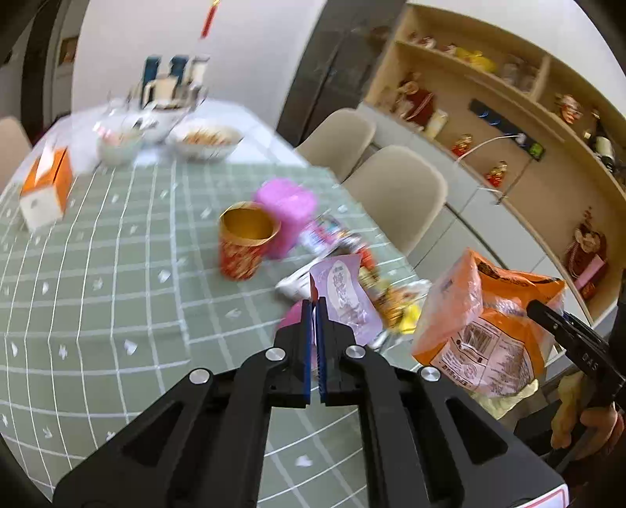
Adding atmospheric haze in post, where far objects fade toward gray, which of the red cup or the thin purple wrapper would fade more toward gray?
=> the red cup
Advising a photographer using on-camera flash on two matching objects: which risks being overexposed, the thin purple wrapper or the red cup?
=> the thin purple wrapper
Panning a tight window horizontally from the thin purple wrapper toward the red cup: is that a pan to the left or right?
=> left
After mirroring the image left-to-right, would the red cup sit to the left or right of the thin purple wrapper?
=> right
